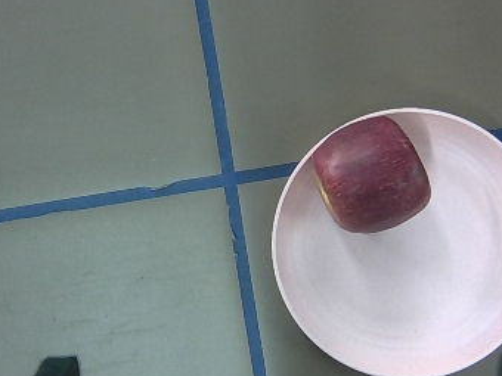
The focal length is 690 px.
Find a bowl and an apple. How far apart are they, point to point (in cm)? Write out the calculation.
Bowl: pixel (414, 300), depth ≈ 51.9 cm
Apple: pixel (368, 167), depth ≈ 44.2 cm
Offset across the image ≈ 10.7 cm
Depth offset = 51.9 - 44.2 = 7.7 cm
Distance = √(offset across the image² + depth offset²) = √(10.7² + 7.7²) = 13.2 cm
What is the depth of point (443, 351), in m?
0.512
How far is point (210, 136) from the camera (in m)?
0.520
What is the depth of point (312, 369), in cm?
52.9
